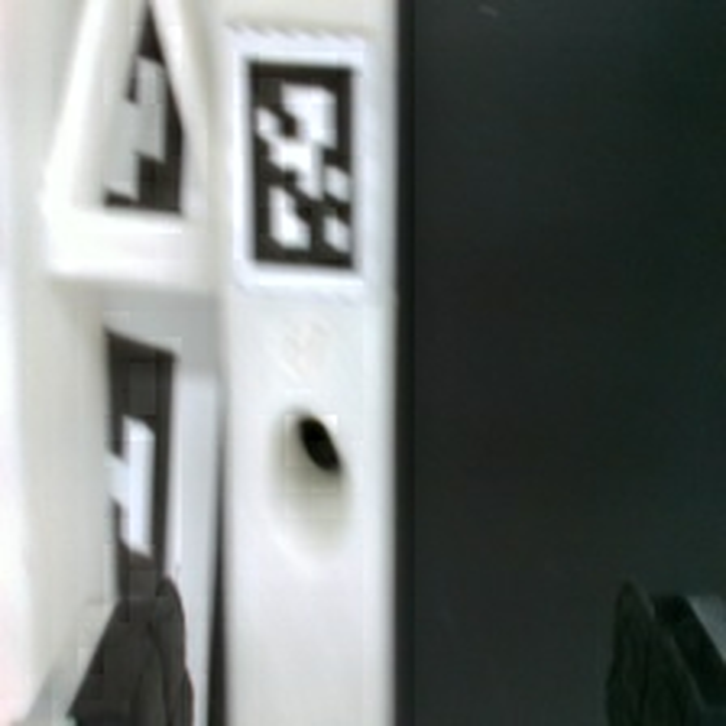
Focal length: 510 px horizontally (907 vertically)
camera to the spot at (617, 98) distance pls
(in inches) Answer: about 4.5 in
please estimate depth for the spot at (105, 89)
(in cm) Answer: about 12.2 cm
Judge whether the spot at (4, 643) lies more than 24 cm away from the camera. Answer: no
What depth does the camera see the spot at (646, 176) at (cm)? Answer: about 11.6 cm
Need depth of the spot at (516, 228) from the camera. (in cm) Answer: about 11.9 cm
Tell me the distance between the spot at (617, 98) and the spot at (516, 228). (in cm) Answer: about 2.7 cm
